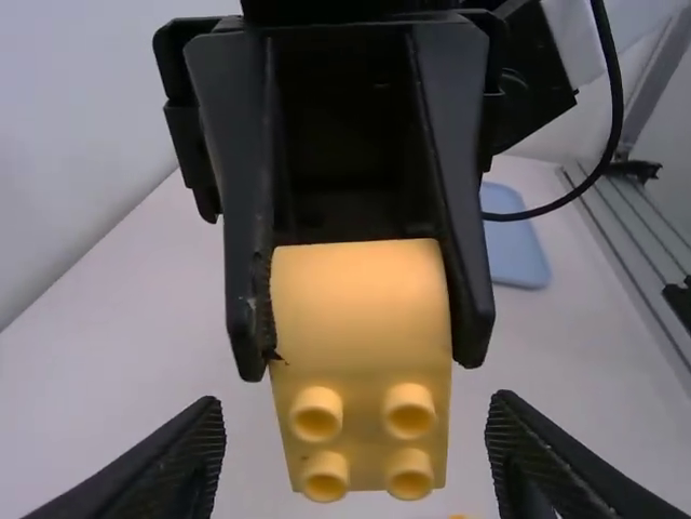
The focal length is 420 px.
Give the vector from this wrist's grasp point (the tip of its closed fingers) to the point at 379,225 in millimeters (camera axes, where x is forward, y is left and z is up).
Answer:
(42, -8, 47)

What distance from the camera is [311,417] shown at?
0.07 m

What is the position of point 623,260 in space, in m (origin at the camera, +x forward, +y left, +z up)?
(0.568, -0.365, 0.005)

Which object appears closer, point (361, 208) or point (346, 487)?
point (346, 487)

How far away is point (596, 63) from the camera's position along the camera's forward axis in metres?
0.20

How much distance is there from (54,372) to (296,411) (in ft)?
1.28

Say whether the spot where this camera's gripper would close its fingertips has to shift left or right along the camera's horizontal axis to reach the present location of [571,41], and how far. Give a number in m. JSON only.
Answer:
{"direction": "right", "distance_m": 0.098}

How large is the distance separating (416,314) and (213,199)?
9.5 cm

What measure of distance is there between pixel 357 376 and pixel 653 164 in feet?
2.67

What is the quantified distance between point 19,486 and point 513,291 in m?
0.51

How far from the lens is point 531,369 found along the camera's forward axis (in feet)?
1.42

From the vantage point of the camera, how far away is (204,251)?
0.52 meters

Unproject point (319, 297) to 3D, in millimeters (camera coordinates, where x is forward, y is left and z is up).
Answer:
(71, 6, -6)

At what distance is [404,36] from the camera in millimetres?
107

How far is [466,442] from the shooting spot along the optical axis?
1.178ft

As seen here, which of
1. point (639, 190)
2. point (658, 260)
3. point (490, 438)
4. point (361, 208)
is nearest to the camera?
point (490, 438)

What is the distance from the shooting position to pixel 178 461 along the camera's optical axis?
0.07 metres

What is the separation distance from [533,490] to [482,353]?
0.03m

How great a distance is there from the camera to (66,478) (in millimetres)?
297

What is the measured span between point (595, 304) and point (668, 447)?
0.618 ft

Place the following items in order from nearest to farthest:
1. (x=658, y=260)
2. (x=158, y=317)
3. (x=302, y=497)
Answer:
1. (x=302, y=497)
2. (x=158, y=317)
3. (x=658, y=260)

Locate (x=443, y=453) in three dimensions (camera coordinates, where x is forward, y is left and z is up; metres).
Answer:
(0.078, -0.016, -0.035)

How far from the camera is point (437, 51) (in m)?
0.10

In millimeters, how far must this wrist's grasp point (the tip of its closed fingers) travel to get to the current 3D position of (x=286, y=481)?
260

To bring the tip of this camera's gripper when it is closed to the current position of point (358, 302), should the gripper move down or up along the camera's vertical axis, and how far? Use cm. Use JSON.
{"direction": "up", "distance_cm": 2.8}

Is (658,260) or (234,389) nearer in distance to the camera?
(234,389)

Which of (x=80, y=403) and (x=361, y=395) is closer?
(x=361, y=395)
